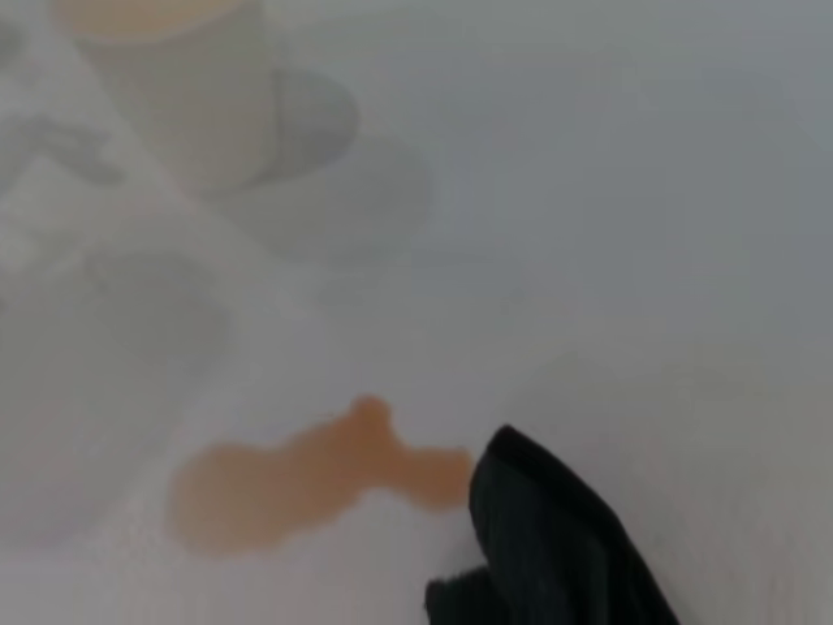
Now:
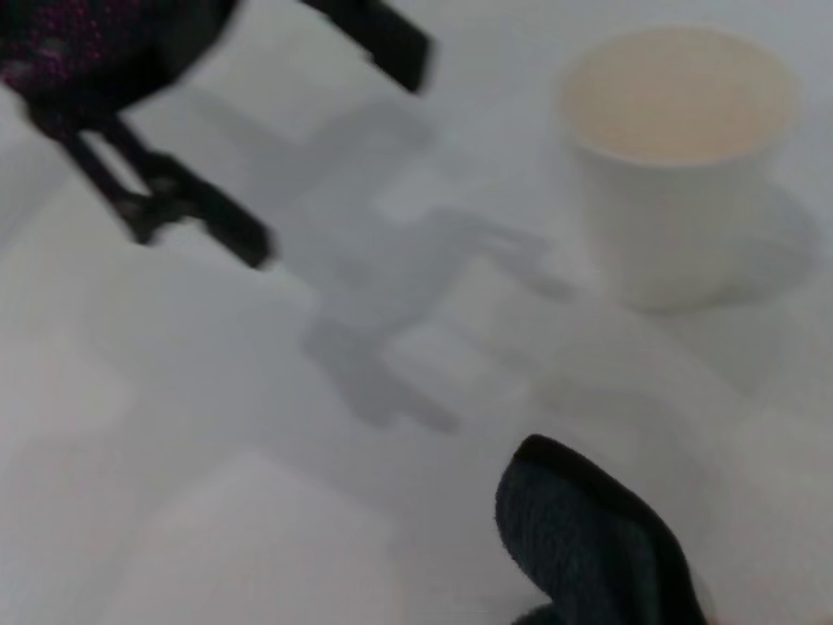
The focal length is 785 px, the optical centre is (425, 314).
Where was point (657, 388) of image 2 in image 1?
[223, 272]
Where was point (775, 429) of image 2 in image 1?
[320, 291]
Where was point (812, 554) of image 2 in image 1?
[339, 388]
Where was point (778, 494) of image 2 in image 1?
[317, 344]
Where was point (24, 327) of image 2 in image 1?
out of view
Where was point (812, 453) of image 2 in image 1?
[348, 307]
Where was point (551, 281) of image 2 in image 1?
[133, 189]
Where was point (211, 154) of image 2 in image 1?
out of view
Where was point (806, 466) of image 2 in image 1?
[342, 318]
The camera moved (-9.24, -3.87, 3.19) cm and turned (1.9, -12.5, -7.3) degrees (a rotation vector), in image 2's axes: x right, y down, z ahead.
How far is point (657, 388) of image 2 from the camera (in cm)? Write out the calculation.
Same point in image 1: (223, 272)
Lens distortion: small
Without the rotation = (223, 272) rotated by (-1.9, 12.5, 7.3) degrees = (403, 285)
Shift in x = 403 - 657 = -254 px
Pixels from centre = 403 - 425 = -22 px
Depth = (focal length · move right - pixels from centre · move ahead) / shift = (785 · (-9.24) - (-22) · 3.19) / (-254) = (-7253.4 - (-70.18)) / (-254) = -7183.22 / (-254) = 28.3 cm
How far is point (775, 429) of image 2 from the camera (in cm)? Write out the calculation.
Same point in image 1: (320, 291)
Lens distortion: small
Without the rotation = (320, 291) rotated by (-1.9, 12.5, 7.3) degrees = (494, 315)
Shift in x = 494 - 775 = -281 px
Pixels from centre = 494 - 425 = 69 px
Depth = (focal length · move right - pixels from centre · move ahead) / shift = (785 · (-9.24) - 69 · 3.19) / (-281) = (-7253.4 - 220.11) / (-281) = -7473.51 / (-281) = 26.6 cm
